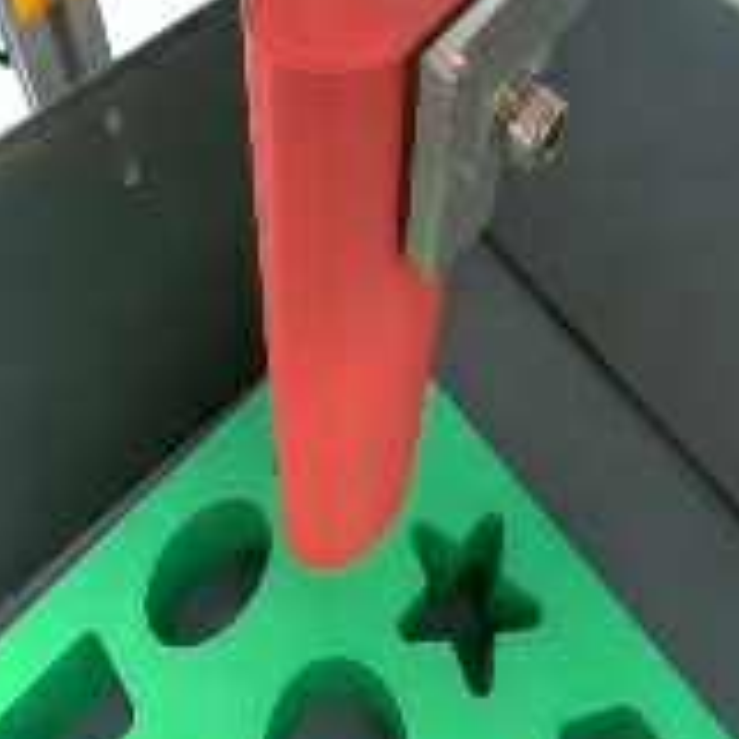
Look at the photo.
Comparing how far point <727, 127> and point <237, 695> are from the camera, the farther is point <727, 127>.
